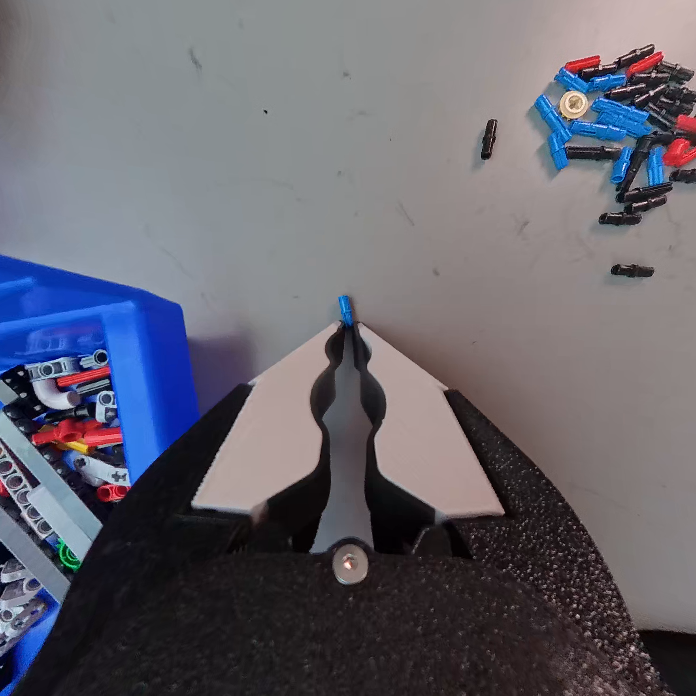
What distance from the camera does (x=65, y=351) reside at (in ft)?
0.473

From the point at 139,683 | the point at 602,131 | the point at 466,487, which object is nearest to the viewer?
the point at 139,683

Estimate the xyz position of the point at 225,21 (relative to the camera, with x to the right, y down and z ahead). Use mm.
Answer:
(-59, -158, 161)

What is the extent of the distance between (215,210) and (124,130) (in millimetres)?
59

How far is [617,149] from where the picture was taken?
0.489 feet

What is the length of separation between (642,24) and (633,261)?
0.111 metres

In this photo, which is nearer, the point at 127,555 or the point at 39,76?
the point at 127,555

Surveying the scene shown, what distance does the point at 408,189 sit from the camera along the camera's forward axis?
0.157 meters

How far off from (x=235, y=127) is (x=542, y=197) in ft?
0.500

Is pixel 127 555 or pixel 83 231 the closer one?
pixel 127 555

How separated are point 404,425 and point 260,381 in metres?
0.046

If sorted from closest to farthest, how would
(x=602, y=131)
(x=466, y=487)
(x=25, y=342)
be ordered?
(x=466, y=487) < (x=25, y=342) < (x=602, y=131)

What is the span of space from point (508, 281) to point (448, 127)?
8.0 centimetres

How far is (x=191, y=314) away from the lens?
0.521 feet

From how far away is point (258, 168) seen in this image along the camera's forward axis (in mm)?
159

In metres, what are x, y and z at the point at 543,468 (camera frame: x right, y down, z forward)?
(0.095, 0.059, 0.151)

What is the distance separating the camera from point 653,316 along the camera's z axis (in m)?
0.151

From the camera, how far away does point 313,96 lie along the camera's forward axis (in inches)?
6.27

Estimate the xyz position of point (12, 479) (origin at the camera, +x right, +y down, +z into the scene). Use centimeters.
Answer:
(-15.0, 5.9, 14.2)

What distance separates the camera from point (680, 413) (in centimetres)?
14.9

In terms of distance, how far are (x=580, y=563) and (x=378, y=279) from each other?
0.127m

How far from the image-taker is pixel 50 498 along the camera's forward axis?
139 millimetres

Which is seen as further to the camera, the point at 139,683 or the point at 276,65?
the point at 276,65
